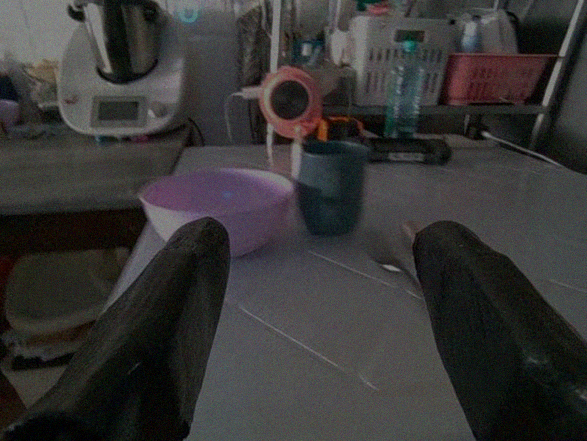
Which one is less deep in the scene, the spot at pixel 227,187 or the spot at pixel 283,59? the spot at pixel 227,187
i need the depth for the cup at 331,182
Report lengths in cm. roughly 35.5 cm
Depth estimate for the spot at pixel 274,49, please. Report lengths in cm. roughly 79.6 cm
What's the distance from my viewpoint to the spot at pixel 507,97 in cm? roughly 92.4 cm
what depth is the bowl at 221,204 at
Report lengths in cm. roughly 39.8 cm
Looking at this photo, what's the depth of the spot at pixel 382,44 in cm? roughly 80.5 cm
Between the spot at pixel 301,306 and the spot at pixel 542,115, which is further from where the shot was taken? the spot at pixel 542,115
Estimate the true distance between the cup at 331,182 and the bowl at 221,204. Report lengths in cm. roughly 12.2 cm
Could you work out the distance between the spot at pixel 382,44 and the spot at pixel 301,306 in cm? roughly 70.4 cm
